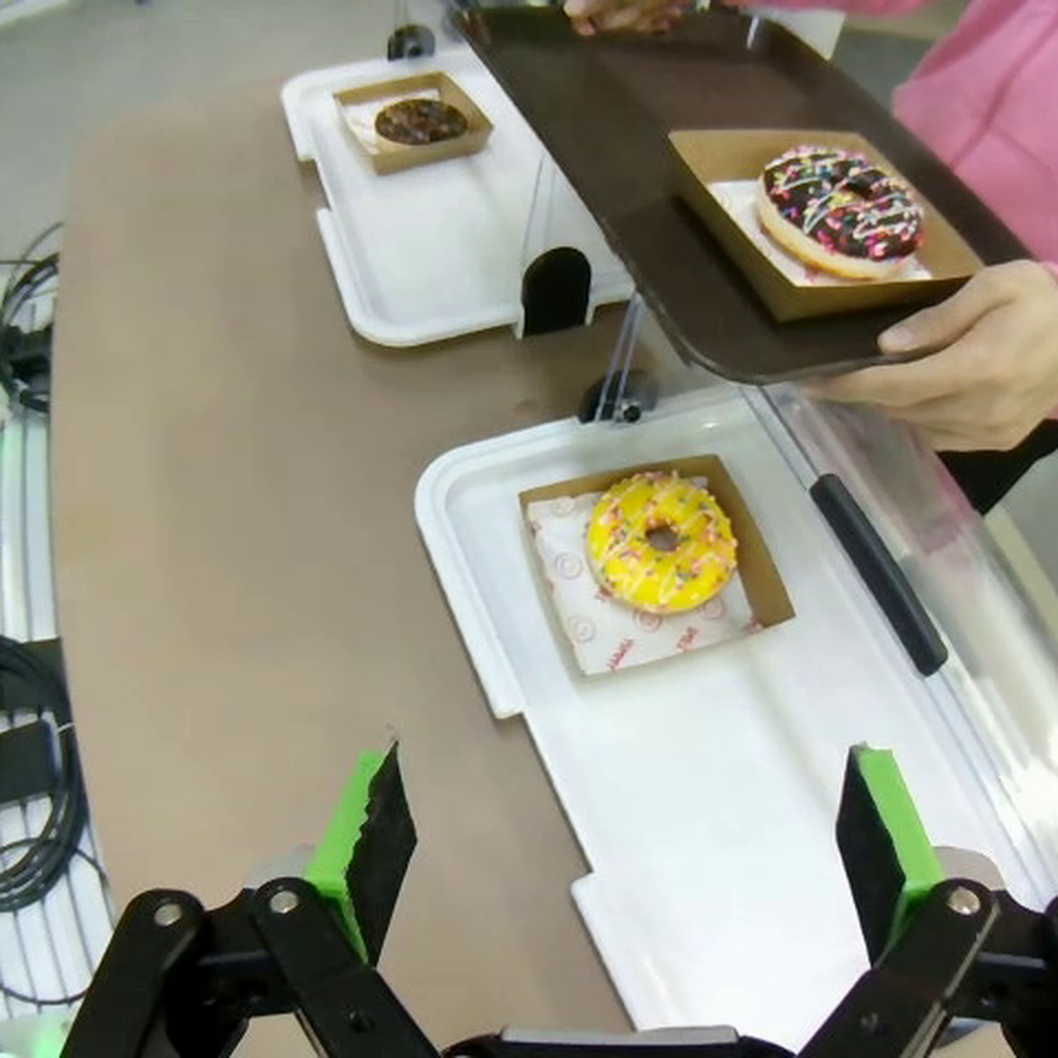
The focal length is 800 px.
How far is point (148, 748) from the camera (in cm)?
41.0
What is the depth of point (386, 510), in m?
0.516
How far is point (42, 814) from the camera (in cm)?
49.0
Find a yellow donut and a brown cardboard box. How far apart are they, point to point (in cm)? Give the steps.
Yellow donut: pixel (677, 578), depth ≈ 48.4 cm
Brown cardboard box: pixel (770, 605), depth ≈ 49.2 cm
Offset in the image plane ≈ 6.2 cm
Depth offset = 49.2 - 48.4 = 0.8 cm
Straight-line distance = √(offset in the image plane² + depth offset²) = √(6.2² + 0.8²) = 6.3 cm
